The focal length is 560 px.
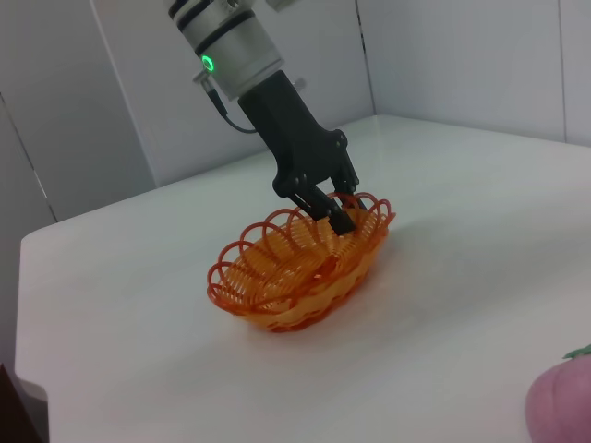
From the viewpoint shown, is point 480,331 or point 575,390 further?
point 480,331

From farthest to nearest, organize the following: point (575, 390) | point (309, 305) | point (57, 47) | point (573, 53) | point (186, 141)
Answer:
point (57, 47) → point (186, 141) → point (573, 53) → point (309, 305) → point (575, 390)

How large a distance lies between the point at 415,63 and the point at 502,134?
19.1 centimetres

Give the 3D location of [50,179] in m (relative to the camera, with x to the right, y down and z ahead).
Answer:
(-0.501, -0.086, 1.124)

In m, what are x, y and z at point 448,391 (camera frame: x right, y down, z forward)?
(0.081, 0.094, 0.312)

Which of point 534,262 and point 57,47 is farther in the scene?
point 57,47

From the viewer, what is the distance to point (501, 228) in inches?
18.67

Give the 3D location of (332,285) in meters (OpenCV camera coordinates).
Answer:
(0.022, 0.045, 0.399)

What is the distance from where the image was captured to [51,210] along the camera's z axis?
45.10 inches

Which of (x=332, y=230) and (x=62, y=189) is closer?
(x=332, y=230)

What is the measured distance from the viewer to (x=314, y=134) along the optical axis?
43.2cm

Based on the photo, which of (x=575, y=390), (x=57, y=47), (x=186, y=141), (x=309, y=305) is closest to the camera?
(x=575, y=390)

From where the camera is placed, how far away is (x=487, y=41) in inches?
26.76

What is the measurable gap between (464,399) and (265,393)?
0.119 meters

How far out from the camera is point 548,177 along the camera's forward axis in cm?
55.0

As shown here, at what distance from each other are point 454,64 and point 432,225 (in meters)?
0.329

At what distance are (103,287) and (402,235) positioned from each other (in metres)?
0.296

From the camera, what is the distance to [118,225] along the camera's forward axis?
73.4 centimetres

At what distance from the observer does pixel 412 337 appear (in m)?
0.364

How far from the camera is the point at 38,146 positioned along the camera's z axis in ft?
3.596

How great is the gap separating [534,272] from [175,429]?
0.866 feet

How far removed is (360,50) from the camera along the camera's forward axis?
0.936 m

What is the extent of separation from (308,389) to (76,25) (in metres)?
0.941
